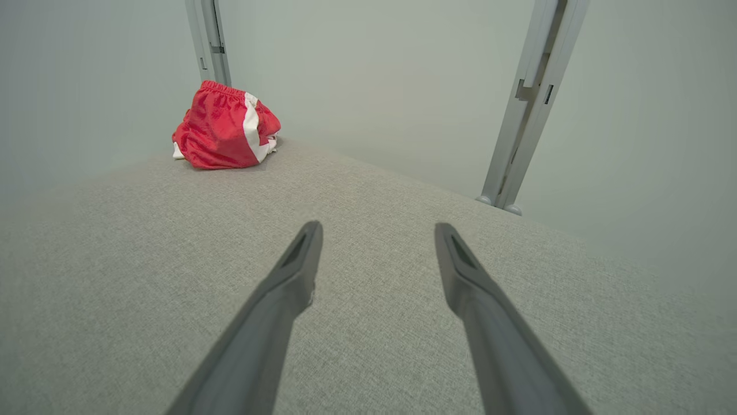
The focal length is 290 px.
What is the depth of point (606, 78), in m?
0.48
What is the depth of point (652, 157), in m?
0.49
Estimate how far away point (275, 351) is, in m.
0.07
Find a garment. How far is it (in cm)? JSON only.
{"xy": [223, 139], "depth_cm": 40.3}
